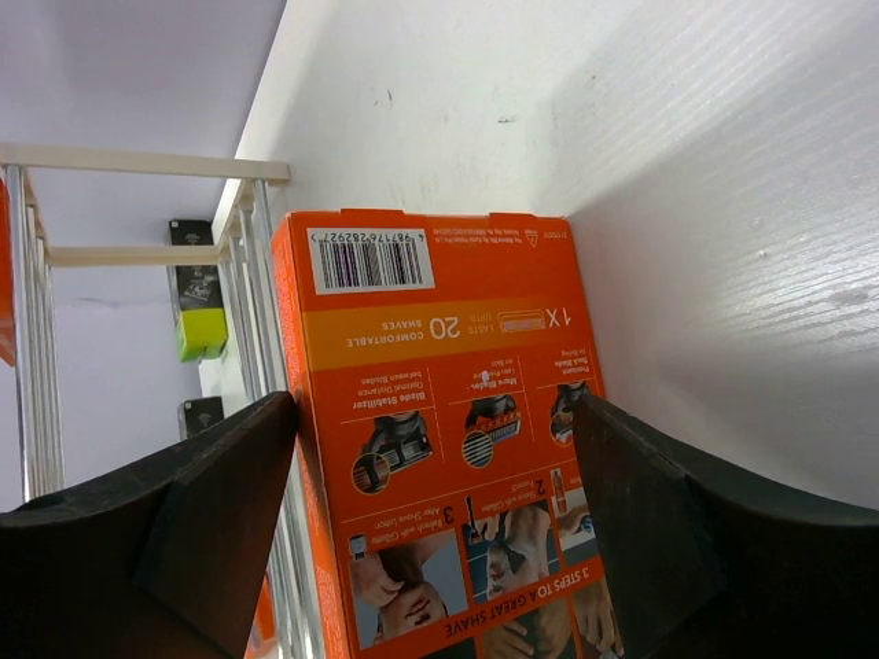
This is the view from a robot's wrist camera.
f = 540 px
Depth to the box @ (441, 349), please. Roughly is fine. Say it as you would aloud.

fifteen centimetres

